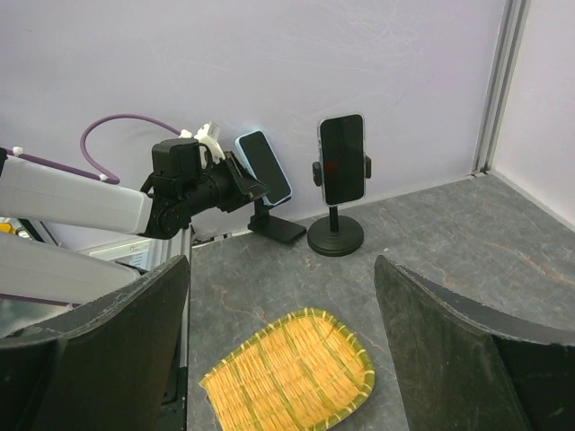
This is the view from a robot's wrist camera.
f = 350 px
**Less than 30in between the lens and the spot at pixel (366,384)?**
Yes

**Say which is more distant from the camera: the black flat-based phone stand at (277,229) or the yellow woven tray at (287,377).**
black flat-based phone stand

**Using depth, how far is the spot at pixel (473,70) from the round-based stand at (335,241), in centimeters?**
46.8

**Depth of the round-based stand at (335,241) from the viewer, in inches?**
26.7

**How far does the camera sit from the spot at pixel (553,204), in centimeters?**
68.9

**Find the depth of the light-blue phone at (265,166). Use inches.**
27.8

